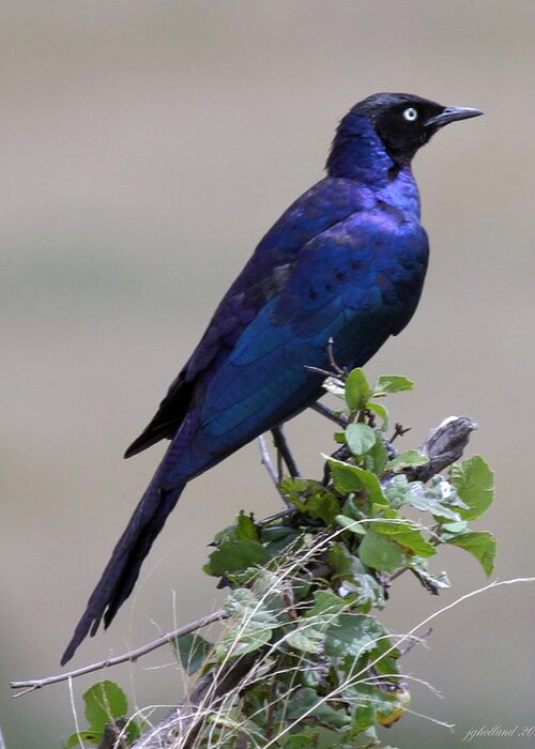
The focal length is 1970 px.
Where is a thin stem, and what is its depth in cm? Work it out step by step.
Location: (121, 658)
Opposite edges: (14, 694), (226, 615)
Size in pixels = sqrt((226 - 14)^2 + (694 - 615)^2) = 226 px
Physical size: about 9.8 cm
Distance = focal length * physical size / size in pixels = 1970 * 9.8 / 226 = 85.4 cm
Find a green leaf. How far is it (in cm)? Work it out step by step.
Location: (353, 636)
Opposite edges: (325, 644), (383, 627)
Size in pixels = sqrt((383 - 325)^2 + (644 - 627)^2) = 60 px
Physical size: about 2.6 cm
Distance = focal length * physical size / size in pixels = 1970 * 2.6 / 60 = 85.4 cm
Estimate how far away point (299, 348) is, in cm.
108.5
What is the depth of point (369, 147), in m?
1.19
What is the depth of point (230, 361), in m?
1.08
